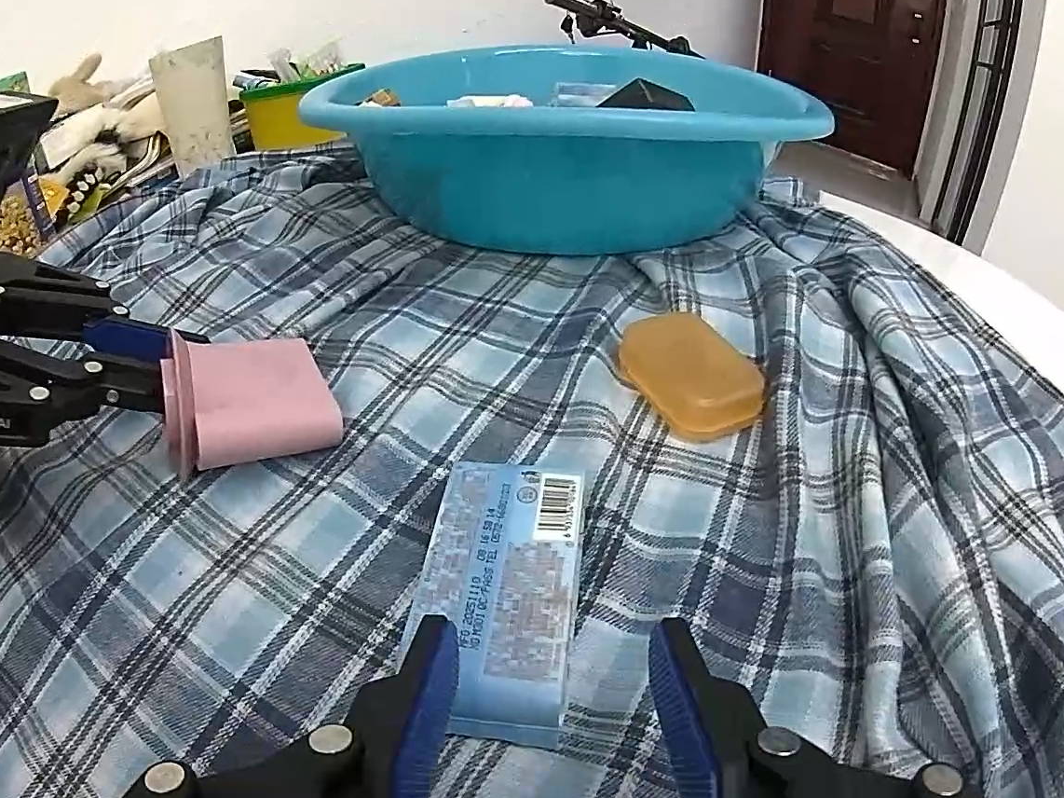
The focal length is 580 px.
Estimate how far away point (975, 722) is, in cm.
11.0
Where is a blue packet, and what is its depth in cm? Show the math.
Position in the image: (513, 579)
Endpoints: (414, 593), (576, 611)
Size in the image = √((576 - 414)² + (611 - 593)²) = 163 px
Actual size ≈ 4.2 cm
Depth = focal length · actual size / size in the image = 580 · 4.2 / 163 = 14.9 cm
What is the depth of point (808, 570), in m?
0.163
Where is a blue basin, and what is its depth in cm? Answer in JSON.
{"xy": [551, 178], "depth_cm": 24.2}
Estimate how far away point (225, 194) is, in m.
0.373
